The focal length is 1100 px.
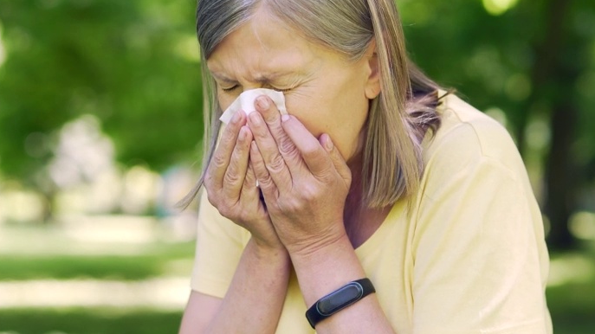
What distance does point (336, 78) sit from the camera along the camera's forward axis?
6.91ft

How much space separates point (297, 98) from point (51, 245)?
32.6 m

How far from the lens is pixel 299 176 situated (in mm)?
2075

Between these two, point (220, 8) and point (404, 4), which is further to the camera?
point (404, 4)

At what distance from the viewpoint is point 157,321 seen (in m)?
13.7

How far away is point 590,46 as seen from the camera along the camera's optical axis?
2605 centimetres

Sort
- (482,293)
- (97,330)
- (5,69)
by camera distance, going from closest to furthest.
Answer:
(482,293) < (97,330) < (5,69)

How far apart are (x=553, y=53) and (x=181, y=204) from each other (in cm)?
1352

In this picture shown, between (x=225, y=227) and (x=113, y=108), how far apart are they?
651 inches

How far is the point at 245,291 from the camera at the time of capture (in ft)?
7.17

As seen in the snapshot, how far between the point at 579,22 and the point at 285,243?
22.2 metres

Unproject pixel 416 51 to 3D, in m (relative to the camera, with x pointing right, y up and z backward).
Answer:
(1.49, 1.46, -13.89)

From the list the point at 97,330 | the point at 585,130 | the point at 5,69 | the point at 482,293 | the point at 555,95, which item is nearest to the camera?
the point at 482,293

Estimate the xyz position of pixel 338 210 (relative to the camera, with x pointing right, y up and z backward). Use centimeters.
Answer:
(8, -8, -209)

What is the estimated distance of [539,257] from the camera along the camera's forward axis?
2105 millimetres

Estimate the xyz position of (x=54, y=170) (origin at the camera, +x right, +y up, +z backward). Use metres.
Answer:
(-11.82, -0.16, -53.15)

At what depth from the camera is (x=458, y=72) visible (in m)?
14.7

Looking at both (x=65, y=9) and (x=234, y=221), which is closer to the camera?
(x=234, y=221)

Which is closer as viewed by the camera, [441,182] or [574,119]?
[441,182]

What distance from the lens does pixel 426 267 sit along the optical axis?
2.03 meters

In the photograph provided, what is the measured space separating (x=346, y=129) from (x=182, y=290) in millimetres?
16352

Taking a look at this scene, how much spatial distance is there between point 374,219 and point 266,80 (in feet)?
1.17

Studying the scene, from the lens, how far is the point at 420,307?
6.64ft
